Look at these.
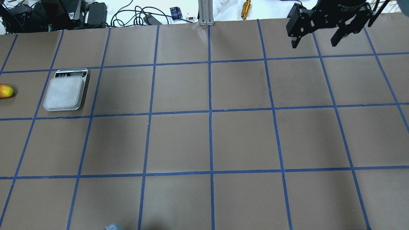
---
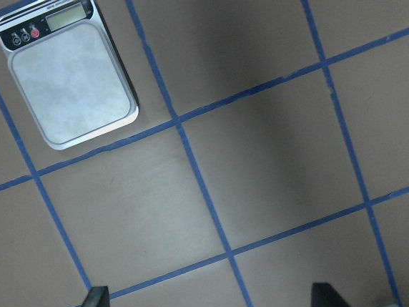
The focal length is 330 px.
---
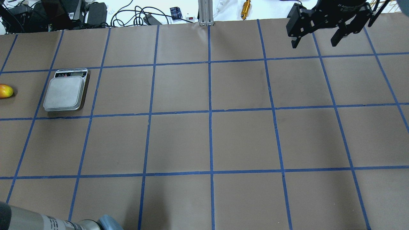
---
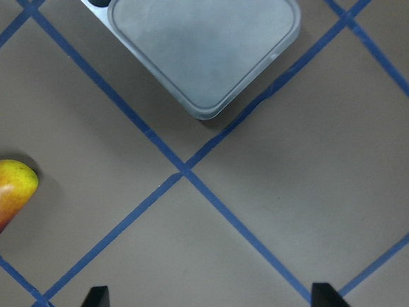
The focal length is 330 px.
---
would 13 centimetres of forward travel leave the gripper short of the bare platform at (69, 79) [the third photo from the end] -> yes
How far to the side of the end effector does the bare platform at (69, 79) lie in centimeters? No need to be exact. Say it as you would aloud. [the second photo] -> left by seventeen centimetres
